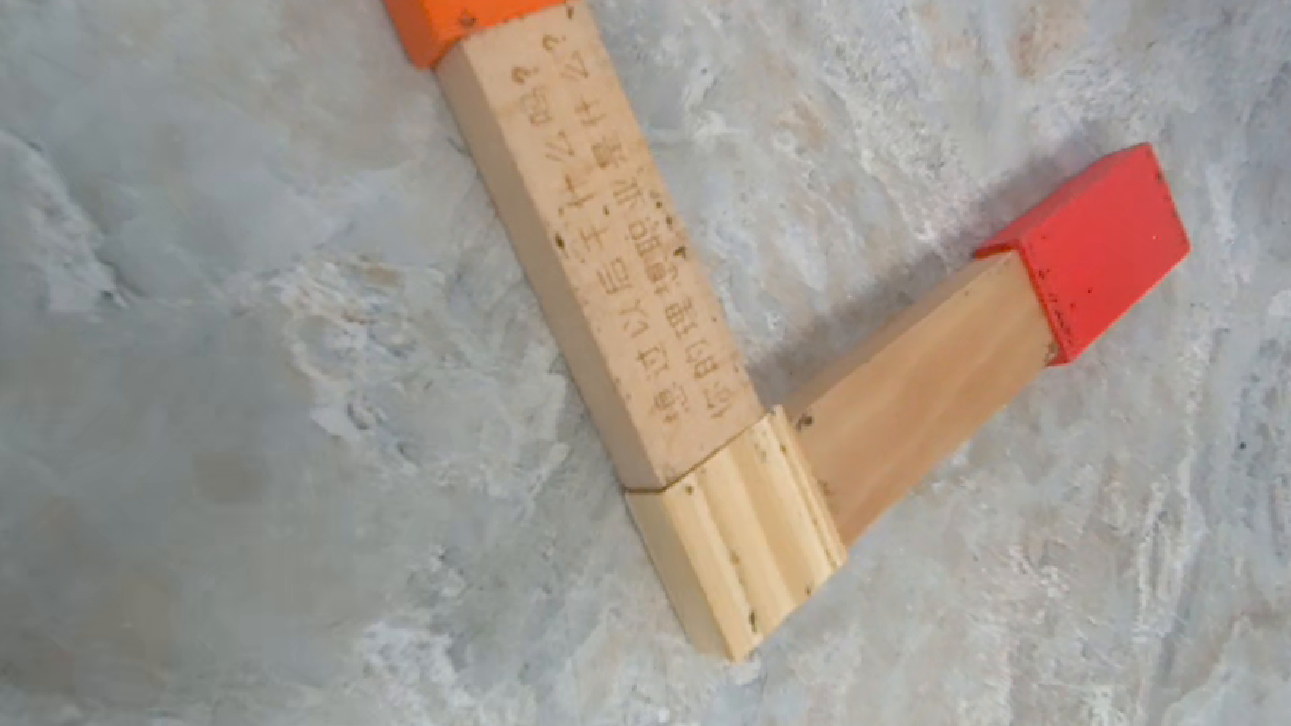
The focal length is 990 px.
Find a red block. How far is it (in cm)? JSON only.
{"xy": [1105, 236], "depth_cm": 23.7}
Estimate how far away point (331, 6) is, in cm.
15.8
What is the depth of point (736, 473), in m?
0.170
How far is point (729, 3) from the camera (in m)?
0.203
